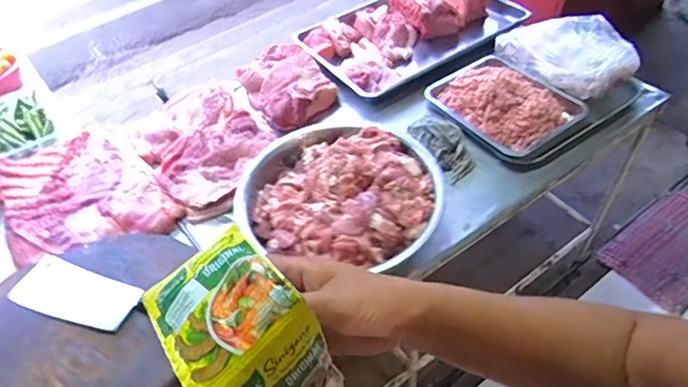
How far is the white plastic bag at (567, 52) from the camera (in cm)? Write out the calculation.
Edges: (495, 42), (639, 65)
Physical span ≈ 34.9 cm
Span in the image = √((639 − 495)² + (65 − 42)²) = 146 px
Focal length ≈ 490 px
Distance = focal length × physical span / span in the image = 490 × 34.9 / 146 = 117.1 cm
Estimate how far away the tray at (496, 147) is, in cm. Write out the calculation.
Edges: (423, 91), (588, 112)
Physical span ≈ 38.6 cm
Span in the image = √((588 − 423)² + (112 − 91)²) = 166 px
Distance = focal length × physical span / span in the image = 490 × 38.6 / 166 = 113.9 cm
